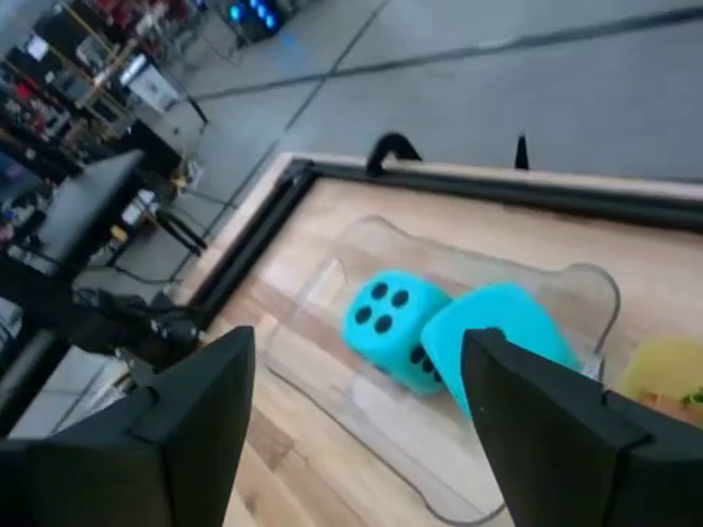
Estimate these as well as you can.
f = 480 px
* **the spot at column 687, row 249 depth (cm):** 37.5
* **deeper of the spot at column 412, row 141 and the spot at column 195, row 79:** spot at column 195, row 79
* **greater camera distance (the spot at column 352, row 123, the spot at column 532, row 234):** spot at column 352, row 123
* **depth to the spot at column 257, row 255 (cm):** 74.8
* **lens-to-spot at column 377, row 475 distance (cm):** 41.3
